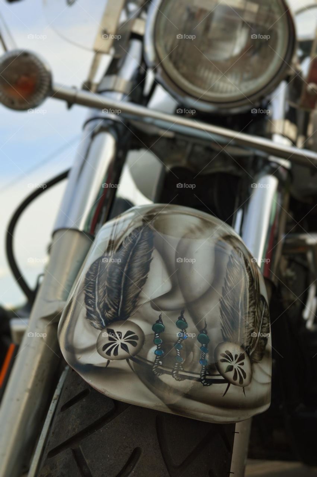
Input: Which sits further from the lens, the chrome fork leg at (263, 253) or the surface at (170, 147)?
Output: The surface at (170, 147).
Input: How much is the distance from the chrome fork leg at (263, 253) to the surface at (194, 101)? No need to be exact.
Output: 9 inches.
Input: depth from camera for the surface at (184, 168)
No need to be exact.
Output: 47 inches.
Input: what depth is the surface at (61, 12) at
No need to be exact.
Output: 46 inches.
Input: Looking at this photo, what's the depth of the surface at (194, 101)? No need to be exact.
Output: 43 inches.
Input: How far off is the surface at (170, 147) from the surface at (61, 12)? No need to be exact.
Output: 10 inches.
